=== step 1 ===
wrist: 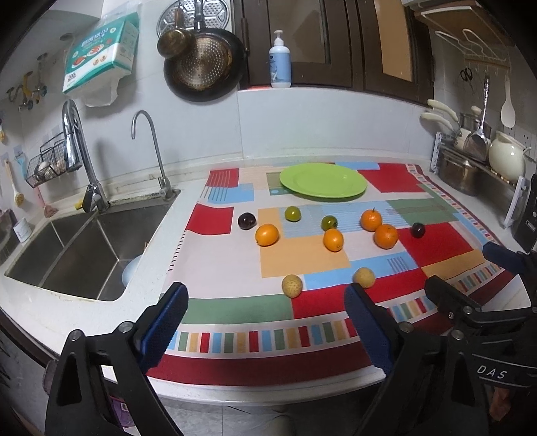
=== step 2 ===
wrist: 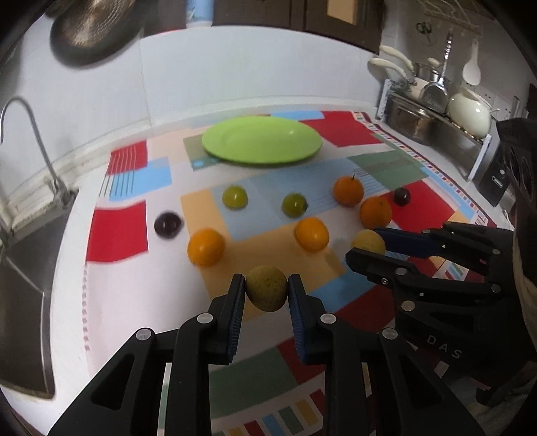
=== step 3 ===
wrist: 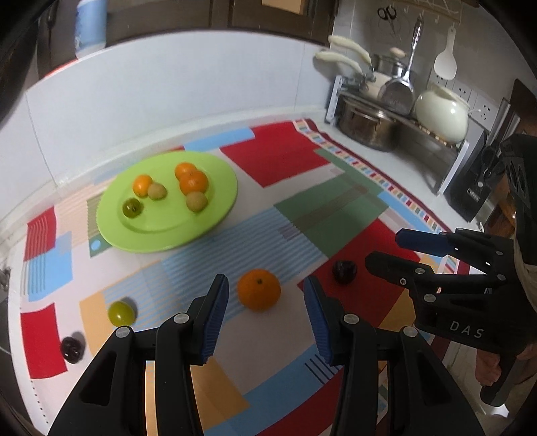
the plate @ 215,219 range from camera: 238mm.
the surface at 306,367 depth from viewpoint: 155mm.
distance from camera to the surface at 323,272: 226mm.
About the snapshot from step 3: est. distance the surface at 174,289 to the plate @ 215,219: 93mm.
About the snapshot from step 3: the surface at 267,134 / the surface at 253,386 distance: 453mm.
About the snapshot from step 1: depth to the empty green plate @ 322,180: 503mm.
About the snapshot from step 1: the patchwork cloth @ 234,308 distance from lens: 230mm.
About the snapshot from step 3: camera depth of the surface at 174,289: 194mm.
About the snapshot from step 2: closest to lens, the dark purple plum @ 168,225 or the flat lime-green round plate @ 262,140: The dark purple plum.
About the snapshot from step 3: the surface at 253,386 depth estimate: 141mm.
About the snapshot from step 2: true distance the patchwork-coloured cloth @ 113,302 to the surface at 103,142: 361mm.
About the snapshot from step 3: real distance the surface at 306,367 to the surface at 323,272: 108mm.
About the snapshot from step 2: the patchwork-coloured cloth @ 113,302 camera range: 148mm.
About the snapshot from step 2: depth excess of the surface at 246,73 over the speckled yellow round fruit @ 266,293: 260mm.
